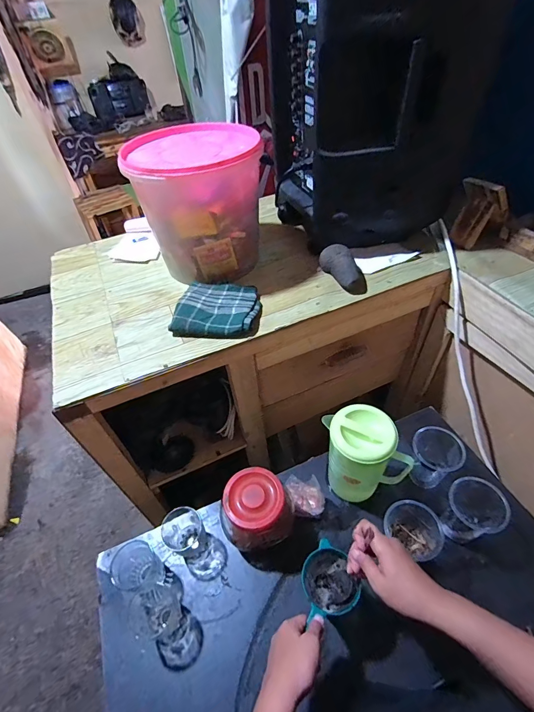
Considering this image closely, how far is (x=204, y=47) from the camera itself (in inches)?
40.72

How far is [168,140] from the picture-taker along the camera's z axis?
2.238 ft

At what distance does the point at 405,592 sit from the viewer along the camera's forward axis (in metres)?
0.408

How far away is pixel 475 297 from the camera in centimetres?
68.3

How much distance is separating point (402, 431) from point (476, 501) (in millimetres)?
214

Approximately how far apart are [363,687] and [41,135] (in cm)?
284.5

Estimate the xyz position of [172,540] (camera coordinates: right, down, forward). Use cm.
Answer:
(-17.9, 35.0, 65.8)

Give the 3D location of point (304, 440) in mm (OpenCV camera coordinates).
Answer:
(104, 232, 955)

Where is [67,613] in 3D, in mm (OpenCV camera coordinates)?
(-704, 912, 1229)

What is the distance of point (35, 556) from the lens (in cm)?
135.6

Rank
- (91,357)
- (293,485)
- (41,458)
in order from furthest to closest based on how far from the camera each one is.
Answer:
(41,458) → (293,485) → (91,357)

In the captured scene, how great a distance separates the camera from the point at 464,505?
2.212ft

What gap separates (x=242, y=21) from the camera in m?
0.862

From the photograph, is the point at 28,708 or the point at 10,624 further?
the point at 10,624

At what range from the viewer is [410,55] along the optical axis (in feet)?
1.706

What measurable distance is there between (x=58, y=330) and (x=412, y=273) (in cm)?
71.3

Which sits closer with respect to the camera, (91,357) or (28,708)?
(91,357)

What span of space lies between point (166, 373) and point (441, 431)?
1.721 ft

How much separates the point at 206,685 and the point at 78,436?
44.6 cm

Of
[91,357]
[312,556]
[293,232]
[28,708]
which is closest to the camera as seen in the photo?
[312,556]

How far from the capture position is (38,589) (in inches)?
50.40

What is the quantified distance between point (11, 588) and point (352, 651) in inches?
54.13

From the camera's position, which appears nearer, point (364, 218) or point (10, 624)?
point (364, 218)
